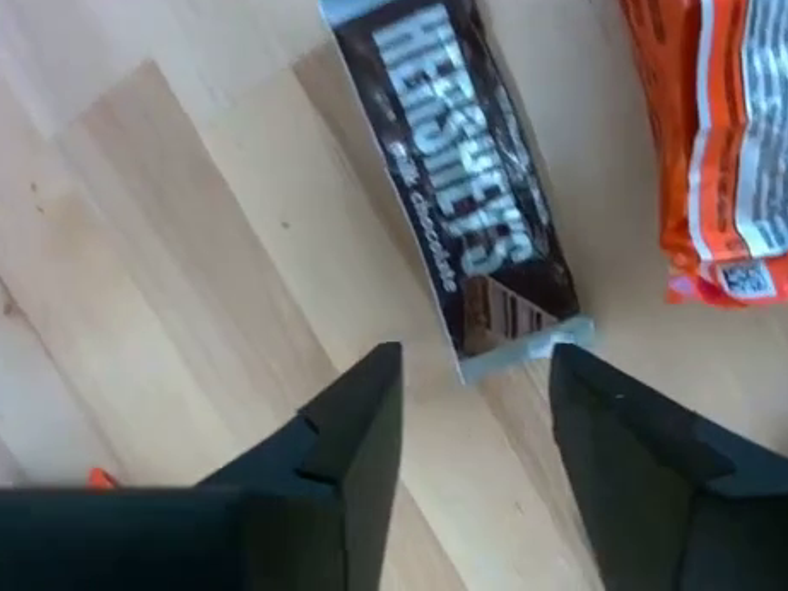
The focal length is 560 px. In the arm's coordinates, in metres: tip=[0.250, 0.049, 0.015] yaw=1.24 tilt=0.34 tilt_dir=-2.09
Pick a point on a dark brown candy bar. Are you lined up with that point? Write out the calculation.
Dark brown candy bar: at (404, 21)
Going straight down, the gripper lands at: (512, 337)
Gap right in the picture ≈ -0.025 m
Gap up in the picture ≈ 0.067 m
Picture right, in the arm's axes = (cos(yaw), sin(yaw)) = (cos(1.24), sin(1.24)) = (0.325, 0.946)
Picture up, in the arm's axes = (-sin(yaw), cos(yaw)) = (-0.946, 0.325)
Move = gap right · picture right + gap up · picture up = -0.025 · (0.325, 0.946) + 0.067 · (-0.946, 0.325) = (-0.072, -0.002) m
New position = tip + move = (0.250, 0.049) + (-0.072, -0.002) = (0.178, 0.047) m
Distance to move = √((-0.072)² + (-0.002)²) = 0.072 m
Lined up (within 0.02 m)? 0.072 ≥ 0.02, so no
